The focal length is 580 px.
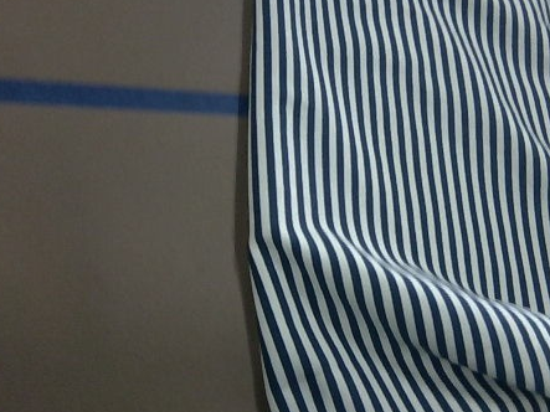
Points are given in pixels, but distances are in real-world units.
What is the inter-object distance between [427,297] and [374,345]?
1.06 inches

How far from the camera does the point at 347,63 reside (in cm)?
24.6

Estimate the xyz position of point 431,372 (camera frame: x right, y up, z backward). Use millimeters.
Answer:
(59, -63, -216)

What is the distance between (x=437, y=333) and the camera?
0.685ft

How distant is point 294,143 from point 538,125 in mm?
124

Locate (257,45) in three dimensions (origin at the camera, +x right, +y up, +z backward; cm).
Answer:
(-0.7, 6.7, -23.7)

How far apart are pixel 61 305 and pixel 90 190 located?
0.040m

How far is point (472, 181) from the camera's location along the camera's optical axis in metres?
0.247

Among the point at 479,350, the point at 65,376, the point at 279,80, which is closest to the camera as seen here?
the point at 65,376

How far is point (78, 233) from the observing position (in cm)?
20.2

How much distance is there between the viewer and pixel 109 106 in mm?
218

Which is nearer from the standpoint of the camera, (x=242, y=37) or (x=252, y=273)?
(x=252, y=273)

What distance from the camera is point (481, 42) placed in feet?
0.902

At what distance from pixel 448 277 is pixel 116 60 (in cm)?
15.6

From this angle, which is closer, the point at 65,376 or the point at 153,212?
the point at 65,376

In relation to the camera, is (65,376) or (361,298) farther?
(361,298)

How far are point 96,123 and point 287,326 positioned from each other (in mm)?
101

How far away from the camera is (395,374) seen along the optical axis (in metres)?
0.214

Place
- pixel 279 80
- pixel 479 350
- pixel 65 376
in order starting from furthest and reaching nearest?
pixel 279 80 > pixel 479 350 > pixel 65 376

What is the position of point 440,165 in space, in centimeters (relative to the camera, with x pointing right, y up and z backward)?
(7.1, 1.7, -24.4)

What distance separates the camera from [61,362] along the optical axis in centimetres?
19.0

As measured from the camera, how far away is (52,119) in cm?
21.1

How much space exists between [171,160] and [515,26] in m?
0.184
